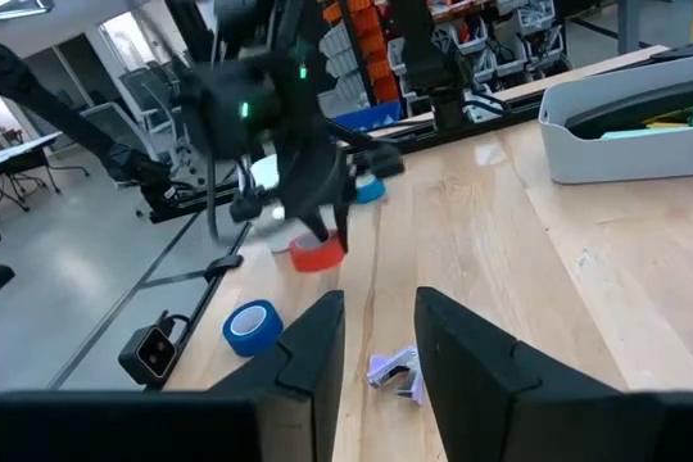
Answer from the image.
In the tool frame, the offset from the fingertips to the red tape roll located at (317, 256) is 35mm left, 134mm down and 336mm forward.
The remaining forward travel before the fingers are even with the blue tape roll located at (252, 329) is 274mm.
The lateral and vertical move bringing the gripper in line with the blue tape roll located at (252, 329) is 101mm left and 191mm down.
